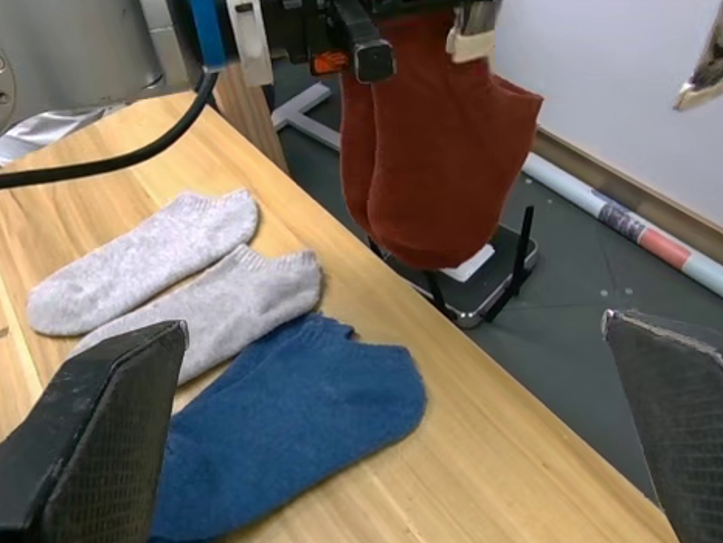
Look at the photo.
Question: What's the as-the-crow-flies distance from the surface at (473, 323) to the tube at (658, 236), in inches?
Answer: 16.9 inches.

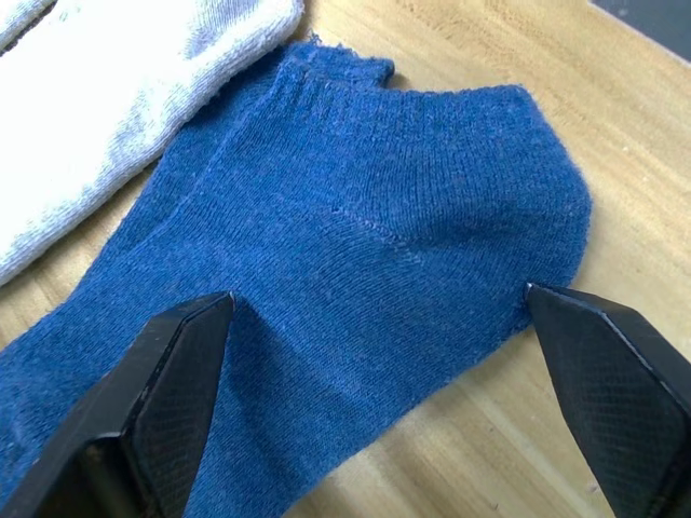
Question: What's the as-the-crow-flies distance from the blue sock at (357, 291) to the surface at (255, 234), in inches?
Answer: 1.2 inches.

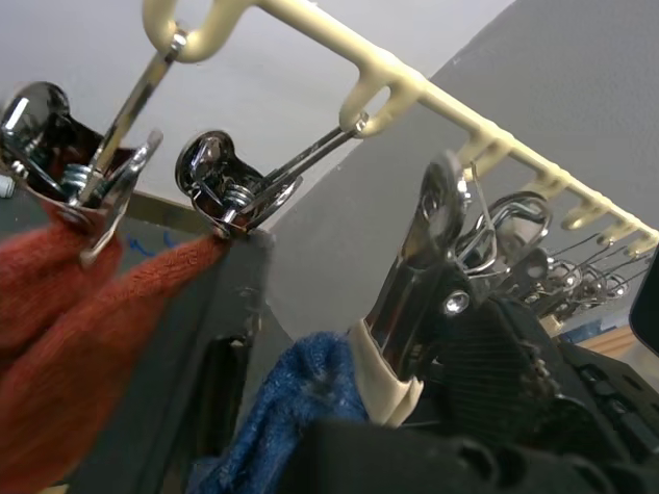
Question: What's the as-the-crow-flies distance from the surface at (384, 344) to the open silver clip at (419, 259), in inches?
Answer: 0.7 inches.

